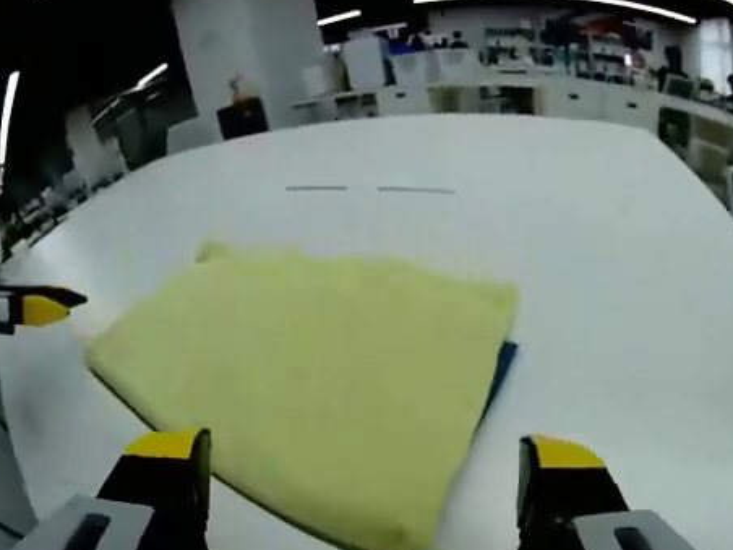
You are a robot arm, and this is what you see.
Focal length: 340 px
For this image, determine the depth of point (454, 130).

approximately 73.6 cm

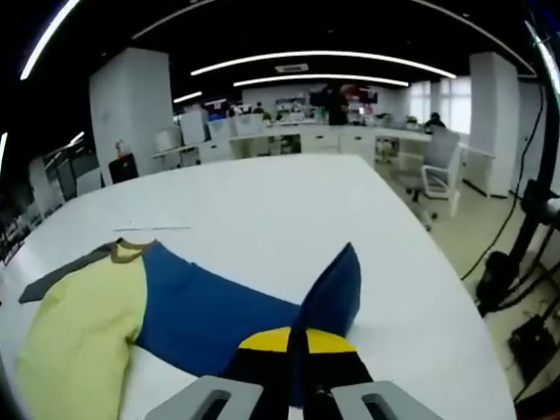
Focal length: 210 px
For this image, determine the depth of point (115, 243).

approximately 37.1 cm

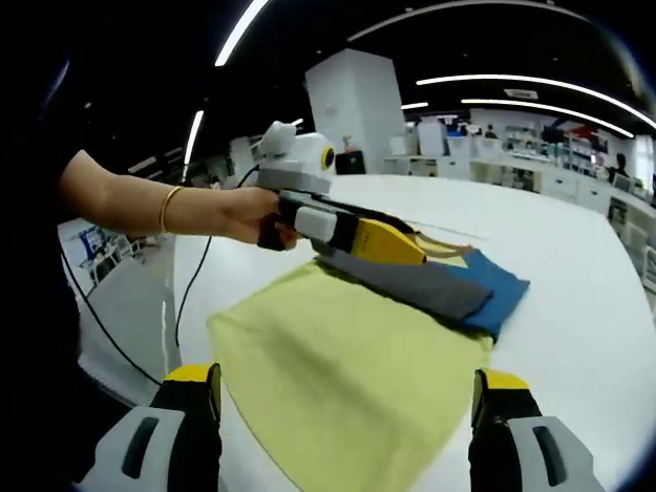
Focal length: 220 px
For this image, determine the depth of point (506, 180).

approximately 339.6 cm

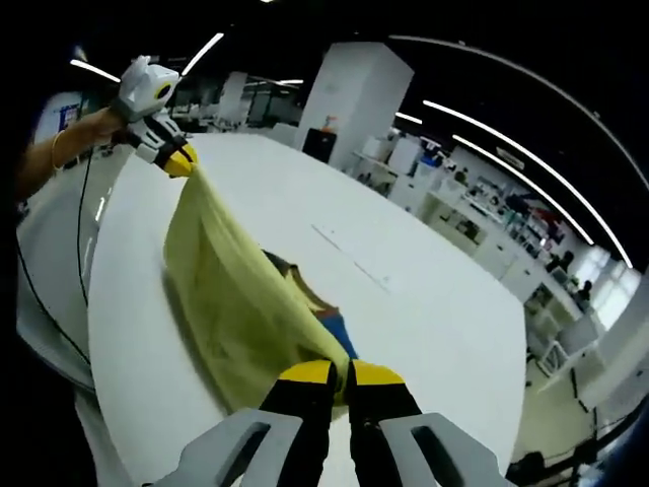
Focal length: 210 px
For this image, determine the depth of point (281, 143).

approximately 162.8 cm

